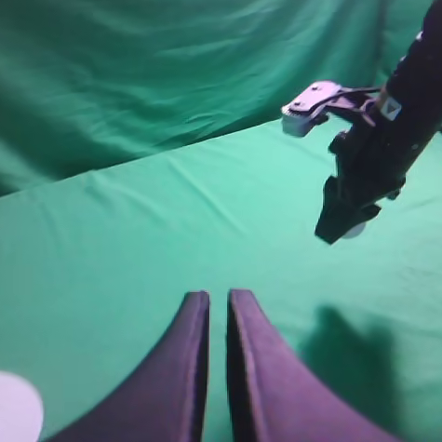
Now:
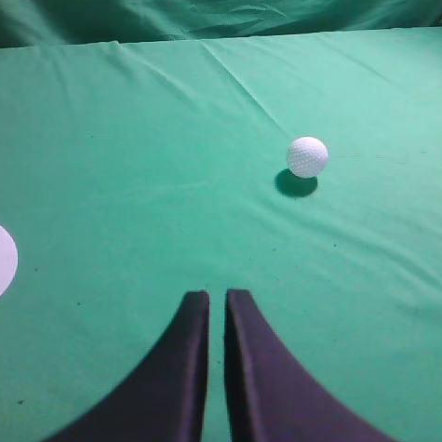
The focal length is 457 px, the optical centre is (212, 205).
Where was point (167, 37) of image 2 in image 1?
[136, 155]
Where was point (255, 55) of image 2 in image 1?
[213, 159]
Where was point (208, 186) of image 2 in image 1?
hidden
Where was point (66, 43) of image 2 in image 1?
[48, 180]
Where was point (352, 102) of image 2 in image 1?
[301, 193]
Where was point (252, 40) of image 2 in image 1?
[209, 144]
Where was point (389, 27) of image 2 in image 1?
hidden
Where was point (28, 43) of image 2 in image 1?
[15, 188]
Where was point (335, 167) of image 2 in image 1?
[291, 261]
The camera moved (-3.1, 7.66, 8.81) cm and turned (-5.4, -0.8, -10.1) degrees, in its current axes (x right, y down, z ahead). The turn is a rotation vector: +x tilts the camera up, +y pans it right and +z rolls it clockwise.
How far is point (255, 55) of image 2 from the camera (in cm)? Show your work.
In image 1: (213, 159)
Lens distortion: small
With the camera's turn undone = (213, 159) rotated by (5.4, 0.8, 10.1) degrees = (231, 117)
Disparity in y = 117 − 55 = 62 px
Pixels from centre = 117 − 205 = -88 px
Depth = (focal length × move down − pixels from centre × move ahead) ÷ disparity = (457 × 7.66 − (-88) × 8.81) ÷ 62 = (3500.62 − (-775.28)) ÷ 62 = 4275.9 ÷ 62 = 69.0 cm
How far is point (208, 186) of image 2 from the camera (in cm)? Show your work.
In image 1: hidden, so can't triangulate
Estimated depth ≈ 43.1 cm
